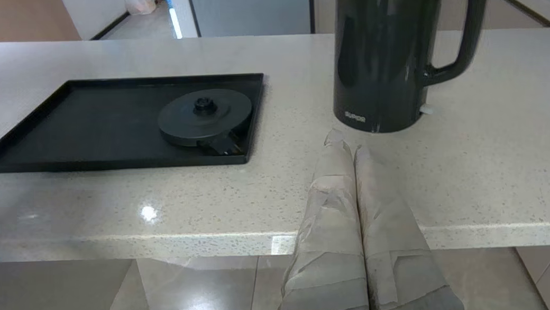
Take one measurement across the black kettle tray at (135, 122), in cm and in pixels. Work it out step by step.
Real size ≈ 32.2 cm
Endpoints: (13, 127), (256, 119)
Size in pixels = √((256 − 13)² + (127 − 119)²) = 243 px
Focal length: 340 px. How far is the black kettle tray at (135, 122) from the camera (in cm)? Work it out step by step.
Depth = focal length × real size / size in pixels = 340 × 32.2 / 243 = 45.1 cm
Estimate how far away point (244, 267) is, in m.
1.341
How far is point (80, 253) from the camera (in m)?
0.348
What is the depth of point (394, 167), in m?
0.418
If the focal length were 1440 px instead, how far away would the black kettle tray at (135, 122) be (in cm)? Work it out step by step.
Depth = focal length × real size / size in pixels = 1440 × 32.2 / 243 = 190.8 cm
